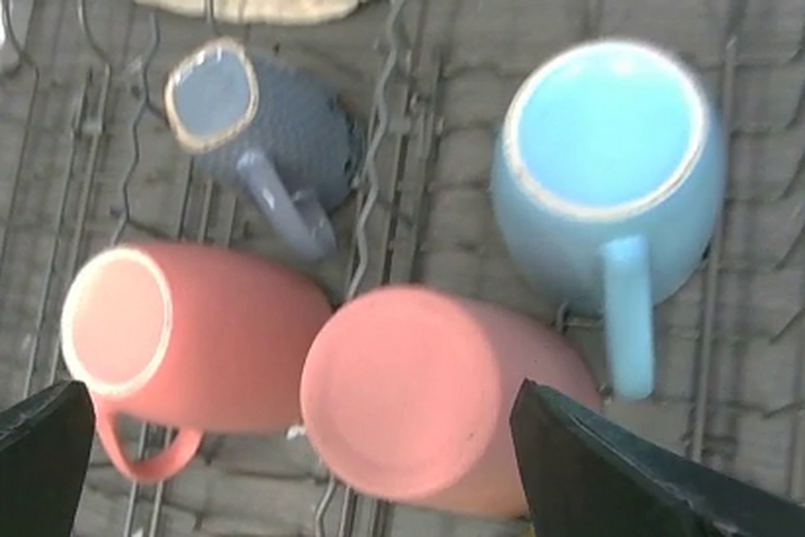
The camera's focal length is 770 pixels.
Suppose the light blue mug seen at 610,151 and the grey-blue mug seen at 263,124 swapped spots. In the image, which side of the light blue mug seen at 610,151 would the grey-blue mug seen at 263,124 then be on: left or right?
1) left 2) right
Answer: 2
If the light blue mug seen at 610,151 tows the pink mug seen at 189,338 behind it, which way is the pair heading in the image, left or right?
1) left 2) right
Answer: 2
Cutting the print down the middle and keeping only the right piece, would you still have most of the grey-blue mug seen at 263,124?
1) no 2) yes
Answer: 1
